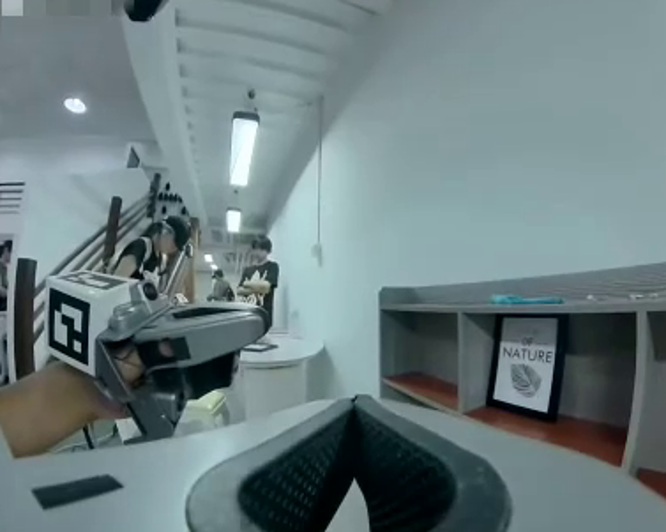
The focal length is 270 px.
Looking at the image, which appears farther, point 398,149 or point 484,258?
point 398,149

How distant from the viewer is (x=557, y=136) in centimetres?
39.7

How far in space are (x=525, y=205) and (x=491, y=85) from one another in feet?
1.118

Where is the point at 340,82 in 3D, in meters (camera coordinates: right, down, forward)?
(0.031, -1.249, 1.612)

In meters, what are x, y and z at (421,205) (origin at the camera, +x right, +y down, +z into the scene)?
(0.282, -0.194, 0.816)

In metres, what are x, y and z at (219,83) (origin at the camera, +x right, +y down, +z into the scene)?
(-0.890, -1.396, 1.771)

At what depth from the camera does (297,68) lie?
1.700m

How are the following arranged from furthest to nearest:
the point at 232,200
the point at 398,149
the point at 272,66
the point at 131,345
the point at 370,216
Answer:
the point at 232,200 → the point at 272,66 → the point at 370,216 → the point at 398,149 → the point at 131,345

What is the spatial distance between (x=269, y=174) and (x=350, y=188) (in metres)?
2.243

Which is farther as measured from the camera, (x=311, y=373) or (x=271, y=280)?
(x=271, y=280)

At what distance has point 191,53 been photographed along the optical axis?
4.767 ft

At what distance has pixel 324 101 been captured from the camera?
6.244 ft

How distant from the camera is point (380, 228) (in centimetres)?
104.9

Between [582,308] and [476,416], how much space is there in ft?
0.953

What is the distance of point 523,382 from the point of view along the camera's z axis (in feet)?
1.374

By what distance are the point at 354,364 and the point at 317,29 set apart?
198.9 cm

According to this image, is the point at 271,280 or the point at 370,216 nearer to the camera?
the point at 370,216

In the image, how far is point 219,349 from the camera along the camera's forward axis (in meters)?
0.147

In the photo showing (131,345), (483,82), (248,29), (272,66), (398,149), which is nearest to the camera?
(131,345)

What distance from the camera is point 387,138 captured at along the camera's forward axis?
40.21 inches

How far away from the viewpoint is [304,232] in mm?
2132

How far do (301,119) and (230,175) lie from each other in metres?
0.891

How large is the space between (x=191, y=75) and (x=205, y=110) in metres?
0.406
